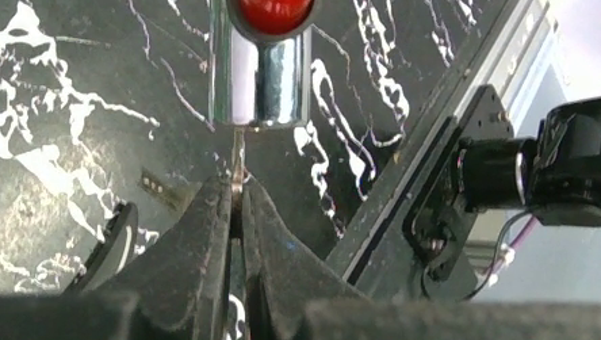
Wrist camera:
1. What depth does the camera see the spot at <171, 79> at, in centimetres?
32.8 centimetres
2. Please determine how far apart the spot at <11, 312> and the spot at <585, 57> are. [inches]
31.5 inches
